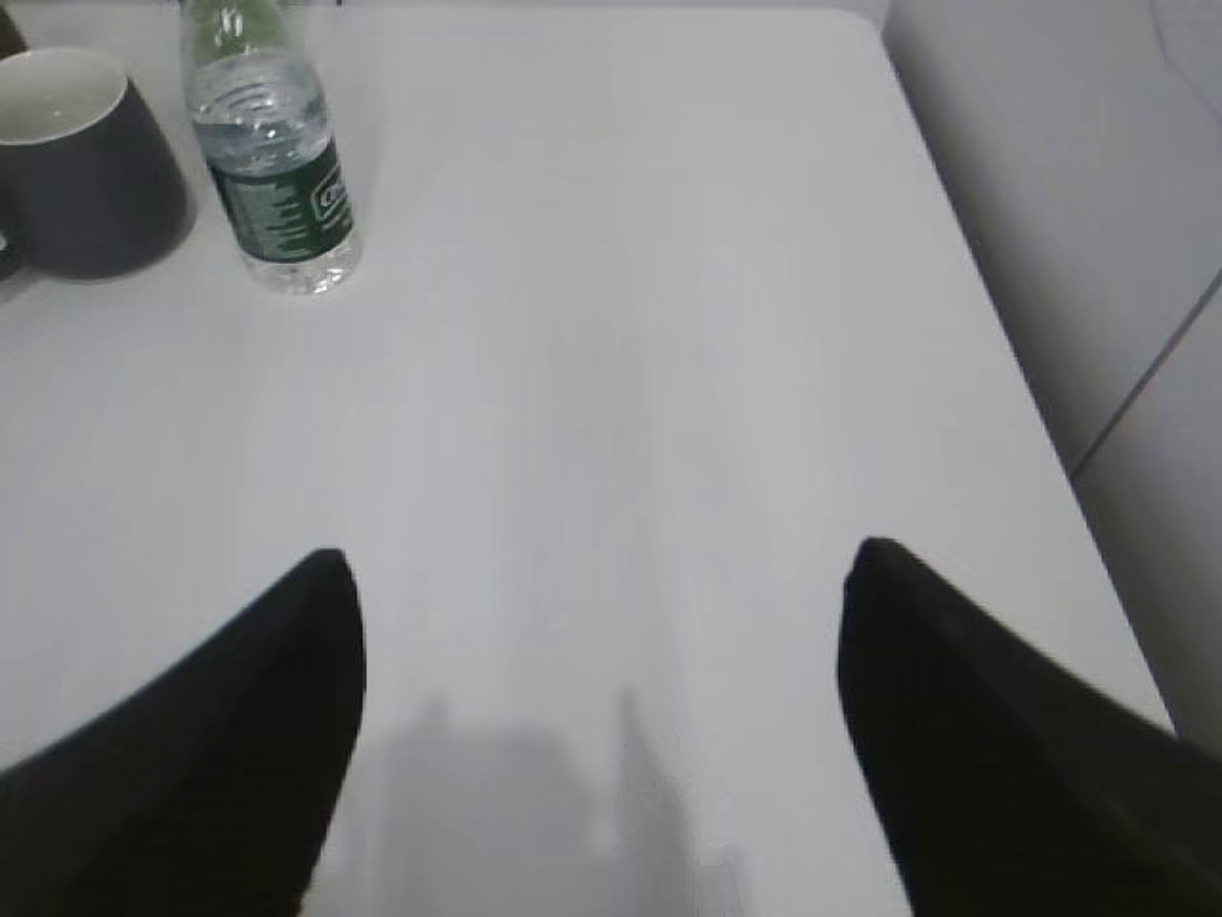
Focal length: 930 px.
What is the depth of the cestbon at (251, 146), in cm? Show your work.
Actual span ≈ 5.6 cm
Edges: (205, 159), (332, 126)
Apparent span = √((332 - 205)² + (159 - 126)²) = 131 px
Depth = focal length · actual span / apparent span = 930 · 5.6 / 131 = 39.8 cm
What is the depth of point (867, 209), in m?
0.52
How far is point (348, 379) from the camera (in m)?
0.44
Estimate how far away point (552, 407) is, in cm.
43.6
